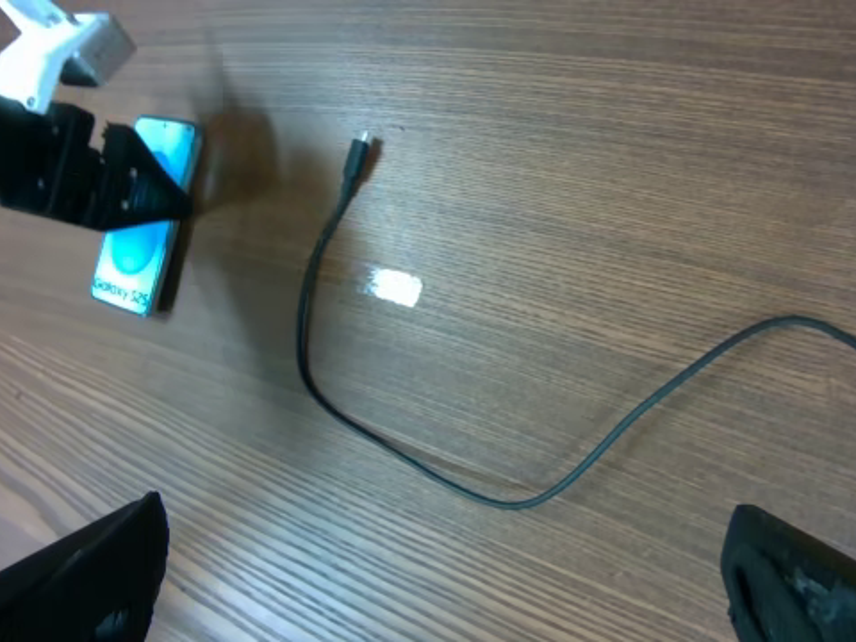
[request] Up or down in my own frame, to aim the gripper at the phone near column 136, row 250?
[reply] Move the gripper down.
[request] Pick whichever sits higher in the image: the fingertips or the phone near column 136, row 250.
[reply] In the image, the phone near column 136, row 250 appears higher than the fingertips.
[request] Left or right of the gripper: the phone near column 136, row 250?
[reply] From what I can see, left.
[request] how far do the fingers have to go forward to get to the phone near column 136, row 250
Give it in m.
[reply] Estimated 0.326 m.
